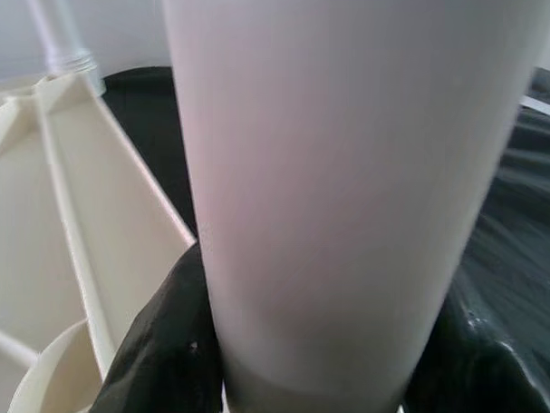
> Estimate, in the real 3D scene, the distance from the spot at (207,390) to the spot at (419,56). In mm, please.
59
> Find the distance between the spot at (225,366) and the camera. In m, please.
0.065
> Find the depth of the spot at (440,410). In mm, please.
60
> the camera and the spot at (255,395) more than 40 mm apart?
Yes
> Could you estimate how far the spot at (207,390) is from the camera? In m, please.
0.061
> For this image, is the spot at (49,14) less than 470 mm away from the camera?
Yes
